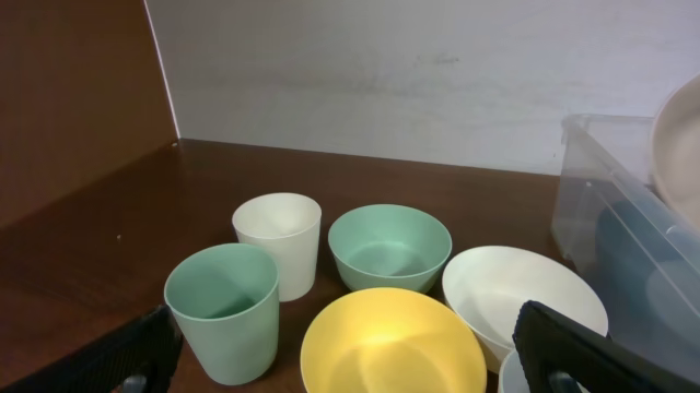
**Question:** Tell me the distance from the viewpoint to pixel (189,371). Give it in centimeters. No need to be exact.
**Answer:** Approximately 27 cm.

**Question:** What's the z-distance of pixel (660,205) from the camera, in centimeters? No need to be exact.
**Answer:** Approximately 22 cm.

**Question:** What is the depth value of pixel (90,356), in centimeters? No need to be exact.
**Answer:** Approximately 7 cm.

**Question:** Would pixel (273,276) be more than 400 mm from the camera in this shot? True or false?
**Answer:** False.

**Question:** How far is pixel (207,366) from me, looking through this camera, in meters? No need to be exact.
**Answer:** Approximately 0.25 m.

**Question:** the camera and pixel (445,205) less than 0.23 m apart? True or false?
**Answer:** False.

